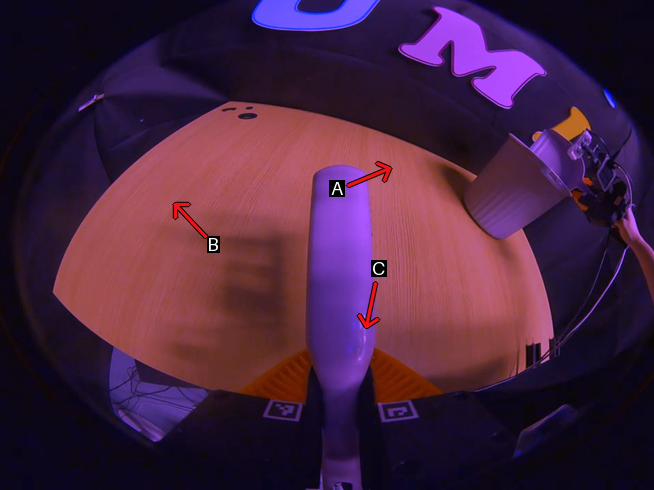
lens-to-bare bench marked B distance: 251 mm
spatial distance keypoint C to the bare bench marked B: 301 mm
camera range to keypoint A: 435 mm
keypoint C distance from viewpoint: 103 mm
